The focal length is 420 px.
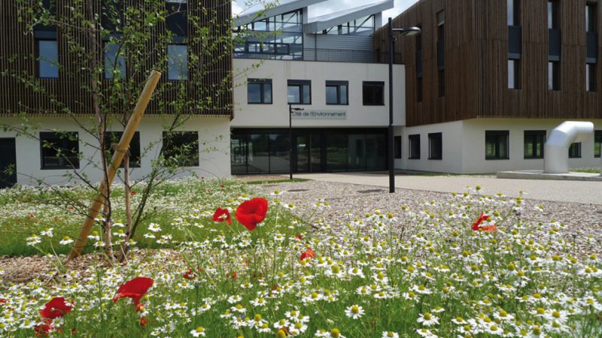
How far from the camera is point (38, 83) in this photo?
4.47 m

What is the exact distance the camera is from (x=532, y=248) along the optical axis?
8.25 feet

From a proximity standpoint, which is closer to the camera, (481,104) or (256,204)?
(256,204)

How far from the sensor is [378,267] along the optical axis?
256cm

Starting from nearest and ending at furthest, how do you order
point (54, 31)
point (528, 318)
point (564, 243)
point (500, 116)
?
point (528, 318)
point (564, 243)
point (54, 31)
point (500, 116)

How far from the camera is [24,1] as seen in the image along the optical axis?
4.29 m

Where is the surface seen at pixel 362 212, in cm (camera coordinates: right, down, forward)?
(120, 86, 822)

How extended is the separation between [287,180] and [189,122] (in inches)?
223

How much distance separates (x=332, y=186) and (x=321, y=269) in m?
12.6

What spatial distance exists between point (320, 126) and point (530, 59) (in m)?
12.2

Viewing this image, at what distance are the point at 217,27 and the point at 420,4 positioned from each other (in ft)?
77.9

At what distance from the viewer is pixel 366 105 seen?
26938 mm

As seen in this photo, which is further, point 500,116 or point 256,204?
point 500,116

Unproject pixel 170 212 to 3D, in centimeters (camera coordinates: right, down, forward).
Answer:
(-224, 74, 722)

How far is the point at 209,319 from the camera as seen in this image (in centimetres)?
227

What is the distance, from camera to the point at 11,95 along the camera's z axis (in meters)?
18.0

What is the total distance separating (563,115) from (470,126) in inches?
201

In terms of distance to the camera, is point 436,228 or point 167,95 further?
point 167,95

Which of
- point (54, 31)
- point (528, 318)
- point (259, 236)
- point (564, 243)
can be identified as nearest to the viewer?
point (528, 318)

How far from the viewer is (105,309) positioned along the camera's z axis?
2.30 m

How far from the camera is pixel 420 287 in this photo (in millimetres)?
2080

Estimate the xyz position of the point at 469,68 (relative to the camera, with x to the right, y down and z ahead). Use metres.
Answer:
(8.62, -5.13, 21.52)

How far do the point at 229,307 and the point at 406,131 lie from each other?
26983 millimetres
